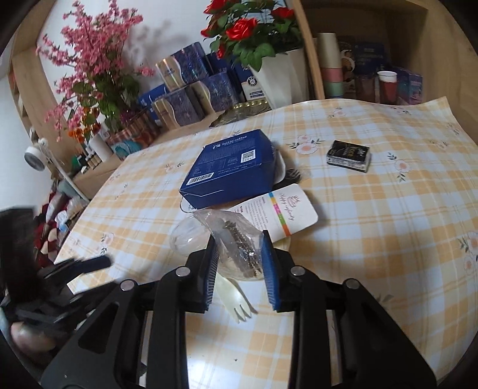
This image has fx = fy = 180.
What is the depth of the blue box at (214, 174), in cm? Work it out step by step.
True size ≈ 12.7 cm
Edges: (182, 184), (273, 157)
Apparent size = sqrt((273 - 182)^2 + (184 - 157)^2) = 95 px
Depth = focal length * true size / apparent size = 180 * 12.7 / 95 = 24.1 cm
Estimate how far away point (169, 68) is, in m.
0.603
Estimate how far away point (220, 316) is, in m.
0.158
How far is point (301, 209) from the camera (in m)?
0.187
